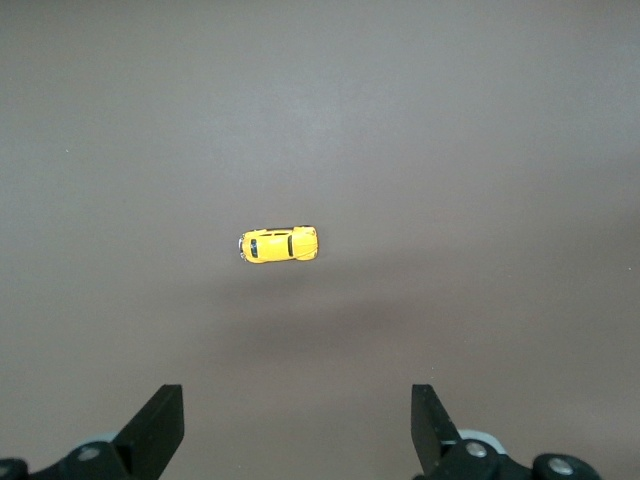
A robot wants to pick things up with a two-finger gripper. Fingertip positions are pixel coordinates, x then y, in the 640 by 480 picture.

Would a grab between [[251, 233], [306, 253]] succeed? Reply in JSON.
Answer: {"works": false, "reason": "too_narrow"}

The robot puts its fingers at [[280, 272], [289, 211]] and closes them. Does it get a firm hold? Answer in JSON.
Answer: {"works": true}

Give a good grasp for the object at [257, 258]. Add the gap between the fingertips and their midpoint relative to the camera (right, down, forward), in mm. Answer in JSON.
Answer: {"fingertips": [[277, 222], [280, 265]], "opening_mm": 63, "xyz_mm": [-63, 0, 553]}

